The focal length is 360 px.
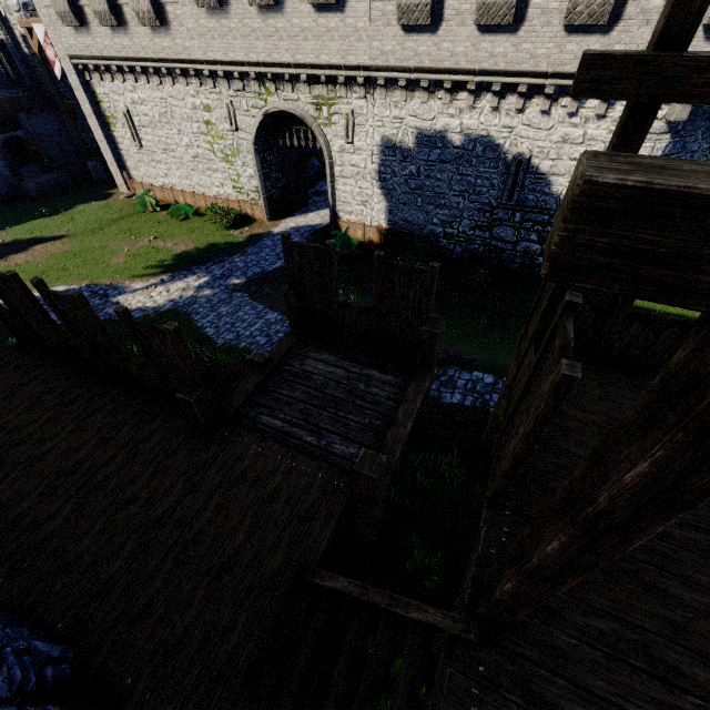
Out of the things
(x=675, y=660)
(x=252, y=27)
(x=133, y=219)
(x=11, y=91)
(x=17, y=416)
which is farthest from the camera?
(x=11, y=91)

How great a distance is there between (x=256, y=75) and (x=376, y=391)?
19475mm

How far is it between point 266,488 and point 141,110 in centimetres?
2756

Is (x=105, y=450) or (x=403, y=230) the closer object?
(x=105, y=450)

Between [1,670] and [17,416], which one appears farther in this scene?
[17,416]

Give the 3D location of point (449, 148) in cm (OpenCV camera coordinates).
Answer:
(448, -977, 1677)

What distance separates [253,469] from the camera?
221 inches

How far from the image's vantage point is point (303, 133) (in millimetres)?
19859

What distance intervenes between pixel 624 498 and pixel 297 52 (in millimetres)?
21156

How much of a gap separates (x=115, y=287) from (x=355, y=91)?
50.9 ft

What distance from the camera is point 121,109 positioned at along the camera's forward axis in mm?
23078

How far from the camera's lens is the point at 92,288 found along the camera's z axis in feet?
60.6

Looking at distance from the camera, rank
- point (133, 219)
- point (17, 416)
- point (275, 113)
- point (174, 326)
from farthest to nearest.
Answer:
point (133, 219), point (275, 113), point (17, 416), point (174, 326)

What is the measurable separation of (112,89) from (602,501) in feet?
105

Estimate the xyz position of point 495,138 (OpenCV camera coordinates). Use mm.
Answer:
(6232, -9632, 15766)

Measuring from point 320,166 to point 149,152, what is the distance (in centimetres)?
1260

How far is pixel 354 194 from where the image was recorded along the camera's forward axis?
797 inches

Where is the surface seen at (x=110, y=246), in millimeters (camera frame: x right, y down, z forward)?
(-14987, -6627, 21750)

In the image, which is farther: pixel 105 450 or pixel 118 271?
pixel 118 271

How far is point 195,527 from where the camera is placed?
5000 millimetres

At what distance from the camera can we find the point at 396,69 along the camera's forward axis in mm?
15273

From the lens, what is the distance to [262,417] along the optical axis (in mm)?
6441

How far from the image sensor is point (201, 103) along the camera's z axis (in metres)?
20.6
